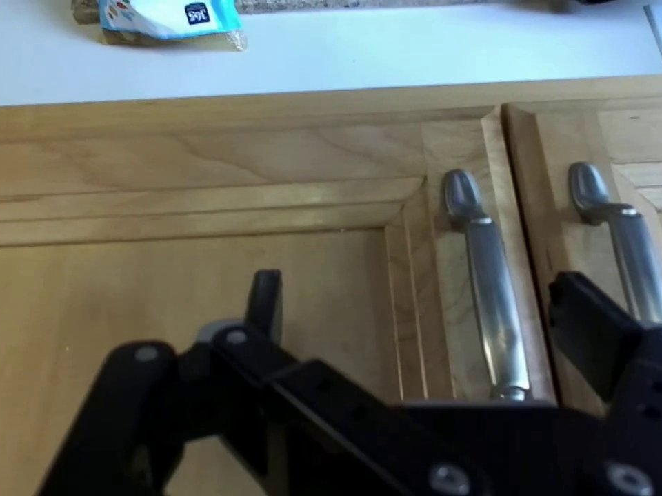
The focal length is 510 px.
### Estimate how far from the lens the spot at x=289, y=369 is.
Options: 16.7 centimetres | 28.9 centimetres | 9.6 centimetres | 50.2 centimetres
9.6 centimetres

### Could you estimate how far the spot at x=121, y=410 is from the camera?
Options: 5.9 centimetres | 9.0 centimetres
9.0 centimetres

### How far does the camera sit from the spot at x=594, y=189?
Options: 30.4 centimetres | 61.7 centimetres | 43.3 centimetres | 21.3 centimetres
21.3 centimetres

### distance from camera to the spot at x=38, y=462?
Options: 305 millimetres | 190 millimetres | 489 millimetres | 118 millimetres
190 millimetres

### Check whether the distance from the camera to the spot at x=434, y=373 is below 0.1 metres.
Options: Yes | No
No

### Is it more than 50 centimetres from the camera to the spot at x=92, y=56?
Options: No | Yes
Yes

